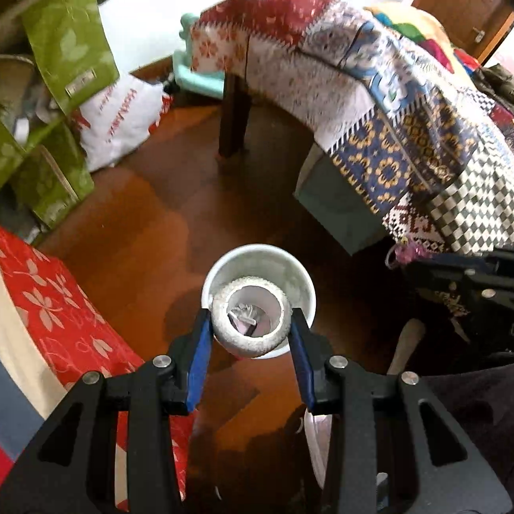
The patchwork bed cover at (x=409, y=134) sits 254 millimeters from the camera.
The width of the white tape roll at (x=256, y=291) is 37 millimeters.
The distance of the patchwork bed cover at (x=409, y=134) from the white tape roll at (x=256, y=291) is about 316 millimeters.
